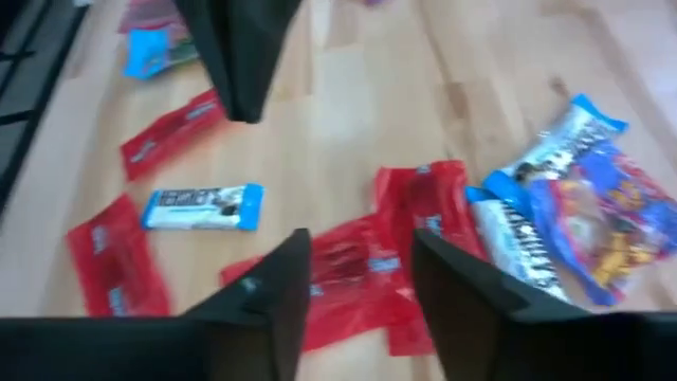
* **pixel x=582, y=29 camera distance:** 25.0 cm.
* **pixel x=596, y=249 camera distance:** 17.5 cm.
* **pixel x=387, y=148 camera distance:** 23.9 cm.
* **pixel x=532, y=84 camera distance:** 23.8 cm.
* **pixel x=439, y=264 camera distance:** 8.4 cm.
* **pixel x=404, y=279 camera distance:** 19.3 cm.
